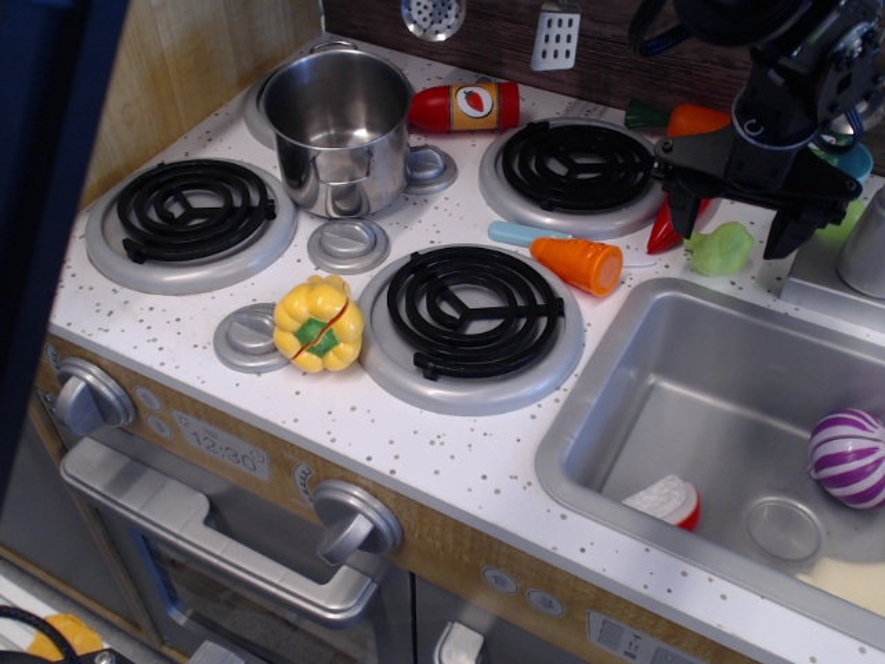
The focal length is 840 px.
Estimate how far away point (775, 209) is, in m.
0.454
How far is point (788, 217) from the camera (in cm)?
44.6
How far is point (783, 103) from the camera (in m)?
0.369
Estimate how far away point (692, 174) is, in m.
0.451
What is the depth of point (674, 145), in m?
0.446
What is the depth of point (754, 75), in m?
0.376
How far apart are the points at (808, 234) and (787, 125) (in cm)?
9.2
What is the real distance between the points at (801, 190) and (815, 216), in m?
0.019
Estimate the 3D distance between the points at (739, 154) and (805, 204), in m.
0.055
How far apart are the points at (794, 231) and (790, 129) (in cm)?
8.7
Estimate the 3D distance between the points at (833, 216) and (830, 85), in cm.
11.8
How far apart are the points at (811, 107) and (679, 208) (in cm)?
10.5
